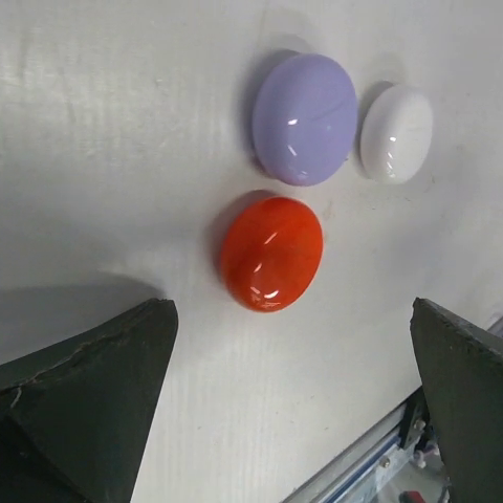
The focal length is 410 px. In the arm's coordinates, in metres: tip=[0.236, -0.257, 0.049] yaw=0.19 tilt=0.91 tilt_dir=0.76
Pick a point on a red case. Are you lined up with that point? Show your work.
Red case: pixel (270, 254)
Spot straight below the gripper: (259, 290)
Offset right in the picture ≈ 0.007 m
Offset up in the picture ≈ 0.013 m
Picture right, in the arm's axes = (cos(yaw), sin(yaw)) = (cos(0.19), sin(0.19)) = (0.982, 0.189)
Picture up, in the arm's axes = (-sin(yaw), cos(yaw)) = (-0.189, 0.982)
Move = offset right × picture right + offset up × picture up = 0.007 × (0.982, 0.189) + 0.013 × (-0.189, 0.982) = (0.004, 0.014) m
Goal = tip + move = (0.236, -0.257) + (0.004, 0.014) = (0.240, -0.243) m
Length of the move = √(0.004² + 0.014²) = 0.015 m
Lined up (within 0.02 m)? 0.015 < 0.02, so yes
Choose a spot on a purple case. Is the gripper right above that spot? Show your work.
Purple case: pixel (304, 118)
Spot straight below the gripper: (259, 290)
Offset right in the picture ≈ 0.022 m
Offset up in the picture ≈ 0.062 m
Picture right, in the arm's axes = (cos(yaw), sin(yaw)) = (cos(0.19), sin(0.19)) = (0.982, 0.189)
Picture up, in the arm's axes = (-sin(yaw), cos(yaw)) = (-0.189, 0.982)
Move = offset right × picture right + offset up × picture up = 0.022 × (0.982, 0.189) + 0.062 × (-0.189, 0.982) = (0.010, 0.065) m
Goal = tip + move = (0.236, -0.257) + (0.010, 0.065) = (0.246, -0.192) m
Length of the move = √(0.010² + 0.065²) = 0.066 m
Lined up (within 0.02 m)? 0.066 ≥ 0.02, so no
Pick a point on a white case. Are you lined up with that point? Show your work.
White case: pixel (397, 133)
Spot straight below the gripper: (259, 290)
Offset right in the picture ≈ 0.093 m
Offset up in the picture ≈ 0.049 m
Picture right, in the arm's axes = (cos(yaw), sin(yaw)) = (cos(0.19), sin(0.19)) = (0.982, 0.189)
Picture up, in the arm's axes = (-sin(yaw), cos(yaw)) = (-0.189, 0.982)
Move = offset right × picture right + offset up × picture up = 0.093 × (0.982, 0.189) + 0.049 × (-0.189, 0.982) = (0.082, 0.066) m
Goal = tip + move = (0.236, -0.257) + (0.082, 0.066) = (0.318, -0.191) m
Length of the move = √(0.082² + 0.066²) = 0.105 m
Lined up (within 0.02 m)? 0.105 ≥ 0.02, so no
